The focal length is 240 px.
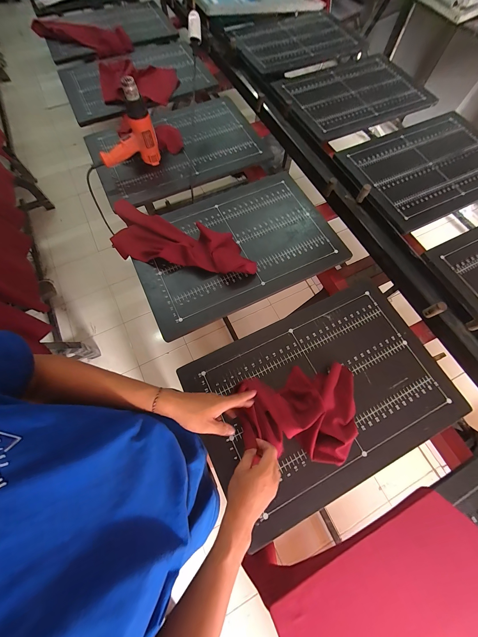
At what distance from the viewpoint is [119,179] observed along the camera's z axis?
0.839 meters

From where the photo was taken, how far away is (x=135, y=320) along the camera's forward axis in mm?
1639

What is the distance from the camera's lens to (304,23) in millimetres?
1198

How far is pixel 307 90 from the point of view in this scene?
1.030 metres

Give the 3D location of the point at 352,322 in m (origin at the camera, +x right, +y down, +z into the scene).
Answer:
(0.305, 0.011, 0.632)

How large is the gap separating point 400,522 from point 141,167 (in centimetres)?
124.2

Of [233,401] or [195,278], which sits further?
[195,278]

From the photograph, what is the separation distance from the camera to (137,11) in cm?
130.3

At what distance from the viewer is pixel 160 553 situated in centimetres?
27.1

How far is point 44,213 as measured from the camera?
213.5 cm

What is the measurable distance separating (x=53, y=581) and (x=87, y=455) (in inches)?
3.73

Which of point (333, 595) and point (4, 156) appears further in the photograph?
point (4, 156)

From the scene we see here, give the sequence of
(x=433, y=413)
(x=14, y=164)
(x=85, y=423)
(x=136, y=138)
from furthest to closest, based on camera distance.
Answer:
(x=14, y=164), (x=136, y=138), (x=433, y=413), (x=85, y=423)

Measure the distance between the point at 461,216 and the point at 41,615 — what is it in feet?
8.977

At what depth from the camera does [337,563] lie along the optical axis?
465 millimetres

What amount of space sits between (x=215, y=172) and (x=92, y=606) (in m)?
0.992

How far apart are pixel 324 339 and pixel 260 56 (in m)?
1.378

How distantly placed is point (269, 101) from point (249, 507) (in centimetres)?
131.7

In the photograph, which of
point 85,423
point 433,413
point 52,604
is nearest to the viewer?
point 52,604

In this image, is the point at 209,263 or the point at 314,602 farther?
the point at 209,263

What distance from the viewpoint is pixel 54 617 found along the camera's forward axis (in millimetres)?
171

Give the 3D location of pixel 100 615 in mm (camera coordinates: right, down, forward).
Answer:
(-112, 240, 190)

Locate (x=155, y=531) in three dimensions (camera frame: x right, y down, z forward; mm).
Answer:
(-103, 262, 289)
